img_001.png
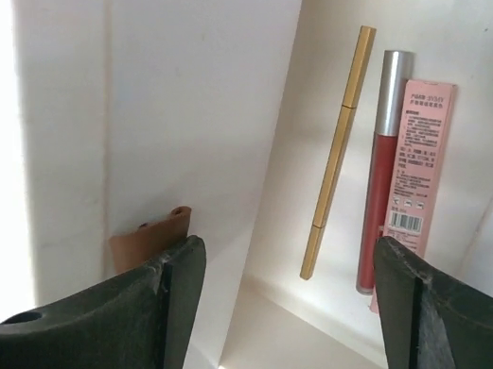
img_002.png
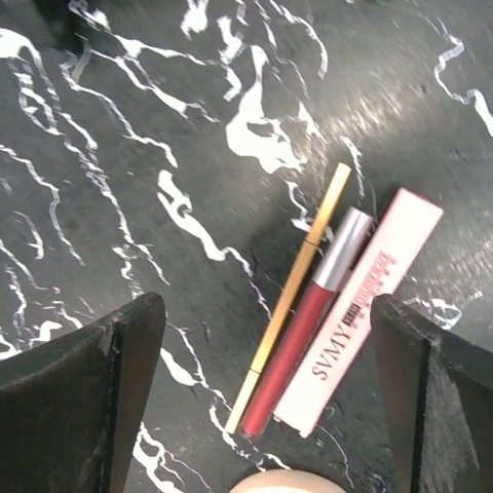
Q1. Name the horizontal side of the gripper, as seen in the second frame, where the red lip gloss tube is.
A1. Right

